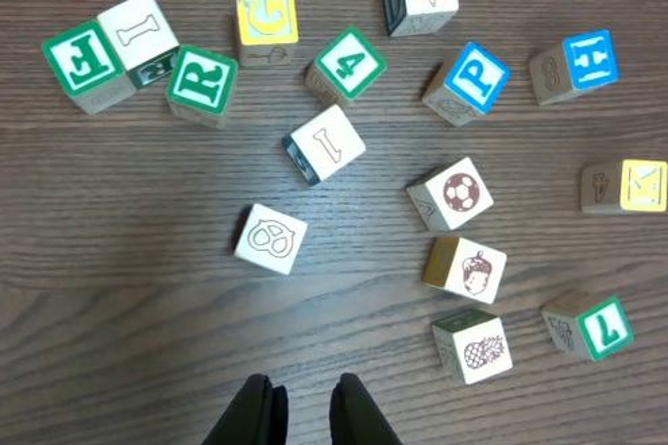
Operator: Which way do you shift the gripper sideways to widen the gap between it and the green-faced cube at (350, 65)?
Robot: left
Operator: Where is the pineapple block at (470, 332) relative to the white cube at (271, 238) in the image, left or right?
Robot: right
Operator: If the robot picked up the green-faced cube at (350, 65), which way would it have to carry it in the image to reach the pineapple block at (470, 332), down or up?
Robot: down
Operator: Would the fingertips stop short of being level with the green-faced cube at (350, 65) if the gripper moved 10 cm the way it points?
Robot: Yes
